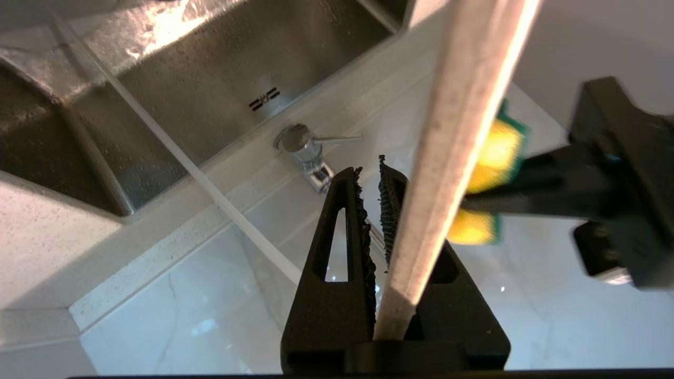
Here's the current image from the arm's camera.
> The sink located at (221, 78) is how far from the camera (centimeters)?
50.7
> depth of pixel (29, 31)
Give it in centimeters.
38.0
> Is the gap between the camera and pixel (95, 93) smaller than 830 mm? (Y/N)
Y
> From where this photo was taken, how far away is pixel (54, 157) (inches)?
14.8
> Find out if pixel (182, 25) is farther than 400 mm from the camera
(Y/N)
Y
